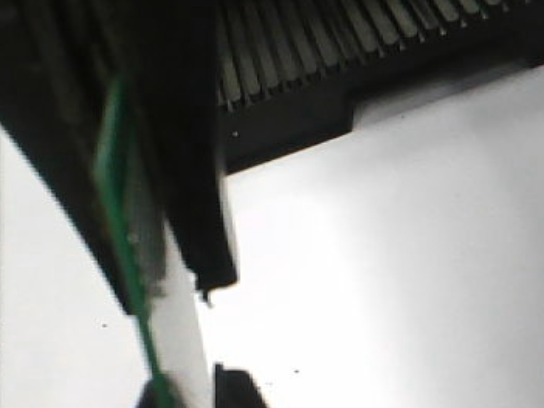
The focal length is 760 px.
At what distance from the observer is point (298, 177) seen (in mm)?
371

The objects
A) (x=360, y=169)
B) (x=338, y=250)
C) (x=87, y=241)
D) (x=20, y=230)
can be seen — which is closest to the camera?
(x=87, y=241)

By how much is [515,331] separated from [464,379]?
1.07 inches

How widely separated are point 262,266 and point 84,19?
256 millimetres

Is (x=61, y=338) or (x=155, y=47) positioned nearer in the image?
(x=155, y=47)

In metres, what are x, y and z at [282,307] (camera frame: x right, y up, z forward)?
(0.005, -0.045, 0.330)

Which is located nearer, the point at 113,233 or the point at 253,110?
the point at 113,233

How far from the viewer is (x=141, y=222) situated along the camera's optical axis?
9.5 centimetres

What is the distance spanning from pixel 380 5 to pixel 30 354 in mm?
237

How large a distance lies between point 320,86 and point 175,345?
0.792ft

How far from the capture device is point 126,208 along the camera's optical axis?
0.087 meters

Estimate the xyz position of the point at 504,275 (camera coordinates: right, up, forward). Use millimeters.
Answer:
(91, -28, 315)

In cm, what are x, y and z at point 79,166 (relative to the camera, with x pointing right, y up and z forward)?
(-2.7, 0.5, 10.6)

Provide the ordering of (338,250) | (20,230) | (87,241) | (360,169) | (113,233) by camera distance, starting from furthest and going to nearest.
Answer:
(20,230) → (360,169) → (338,250) → (87,241) → (113,233)

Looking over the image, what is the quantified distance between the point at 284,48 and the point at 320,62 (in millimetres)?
21

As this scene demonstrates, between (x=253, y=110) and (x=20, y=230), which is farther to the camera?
(x=20, y=230)

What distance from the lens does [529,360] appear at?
11.52 inches

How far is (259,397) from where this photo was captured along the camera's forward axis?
0.103 metres

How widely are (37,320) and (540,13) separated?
26.9 centimetres

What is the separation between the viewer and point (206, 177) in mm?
107

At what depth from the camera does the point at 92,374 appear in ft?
1.093

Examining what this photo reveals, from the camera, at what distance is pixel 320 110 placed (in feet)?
1.215

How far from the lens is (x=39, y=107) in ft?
0.328
